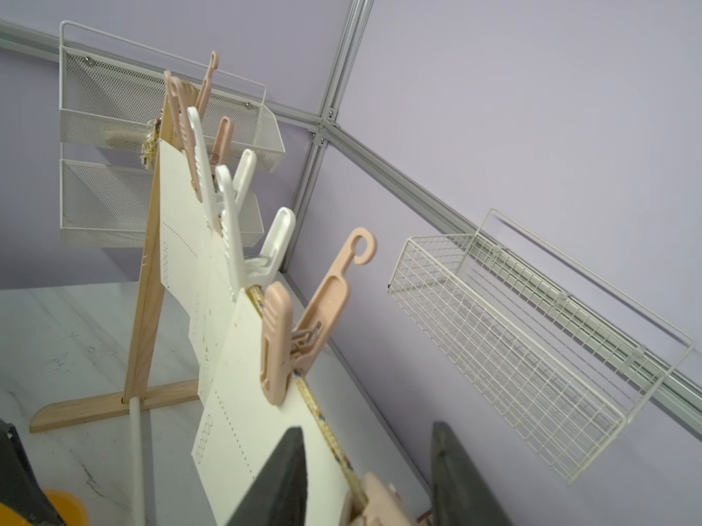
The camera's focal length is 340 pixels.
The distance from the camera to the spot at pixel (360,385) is 74.7cm.
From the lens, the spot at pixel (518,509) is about 50.8cm away.
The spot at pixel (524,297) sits 47.2cm from the camera.
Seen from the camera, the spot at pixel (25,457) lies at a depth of 23.2cm.
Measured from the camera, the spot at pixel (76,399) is 51.4cm away.
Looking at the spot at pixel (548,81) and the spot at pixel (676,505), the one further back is the spot at pixel (548,81).
